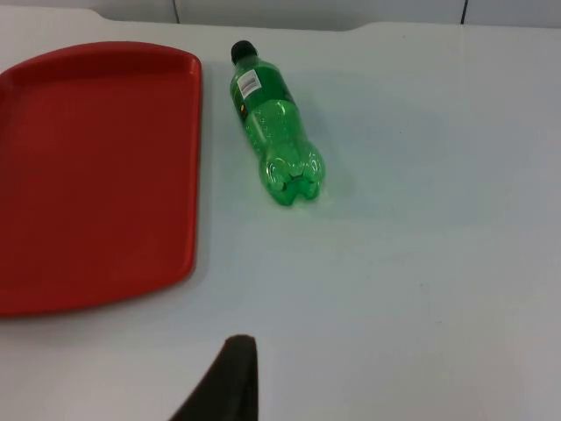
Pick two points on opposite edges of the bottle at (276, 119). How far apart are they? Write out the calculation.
True size ≈ 5.6 cm
Edge pixels: (245, 131), (298, 112)
Size in pixels = √((298 − 245)² + (131 − 112)²) = 56 px
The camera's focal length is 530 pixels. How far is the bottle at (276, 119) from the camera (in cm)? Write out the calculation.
Distance = focal length × true size ÷ size in pixels = 530 × 5.6 ÷ 56 = 53.0 cm
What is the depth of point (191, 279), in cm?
46.9
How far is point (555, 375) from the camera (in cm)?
39.5
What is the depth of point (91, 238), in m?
0.504
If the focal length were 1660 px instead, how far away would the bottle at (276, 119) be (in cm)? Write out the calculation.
Distance = focal length × true size ÷ size in pixels = 1660 × 5.6 ÷ 56 = 166.0 cm
